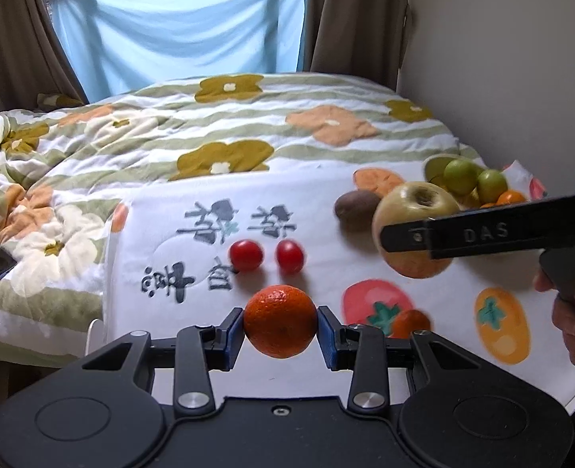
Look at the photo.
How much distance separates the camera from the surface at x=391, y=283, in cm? 28.9 cm
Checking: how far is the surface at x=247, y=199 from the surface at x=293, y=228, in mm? 73 mm
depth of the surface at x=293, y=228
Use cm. 33.5 cm
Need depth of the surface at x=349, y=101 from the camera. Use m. 1.059 m
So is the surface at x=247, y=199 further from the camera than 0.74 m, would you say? No
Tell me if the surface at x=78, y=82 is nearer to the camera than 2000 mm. Yes
